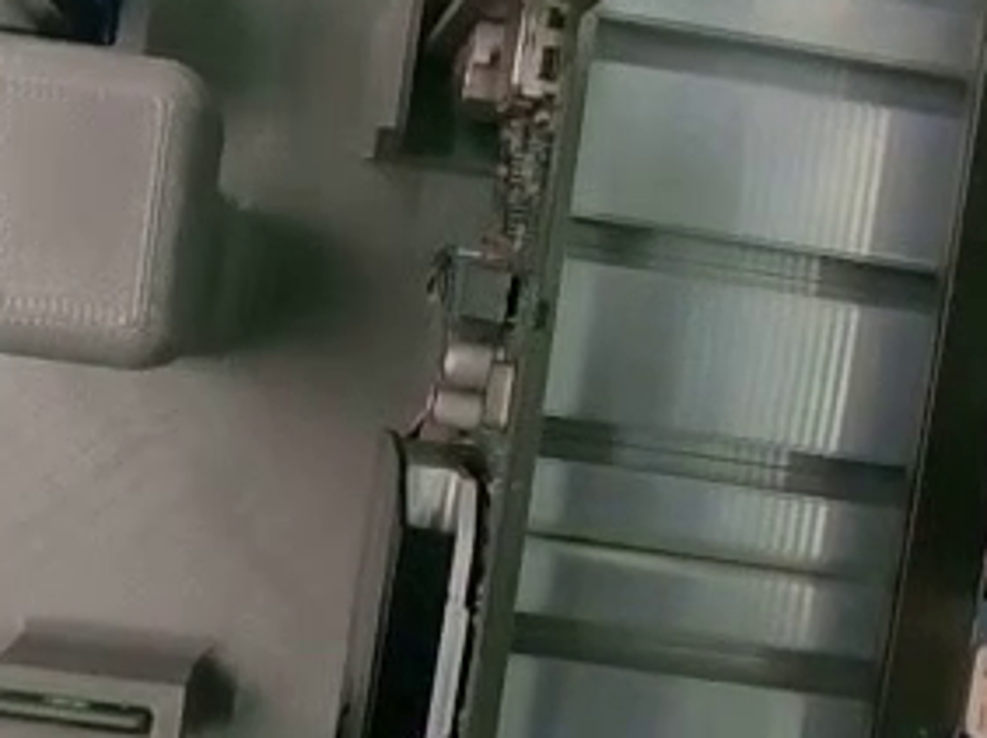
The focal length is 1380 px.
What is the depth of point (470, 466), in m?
0.197
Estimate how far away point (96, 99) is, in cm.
12.6
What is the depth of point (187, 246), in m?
0.129
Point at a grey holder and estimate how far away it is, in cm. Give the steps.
Position in the image: (47, 215)
Edge pixels: (35, 353), (76, 52)
Apparent size = sqrt((76 - 35)**2 + (353 - 52)**2) = 304 px
Physical size ~ 2.8 cm
Distance = focal length * physical size / apparent size = 1380 * 2.8 / 304 = 12.7 cm
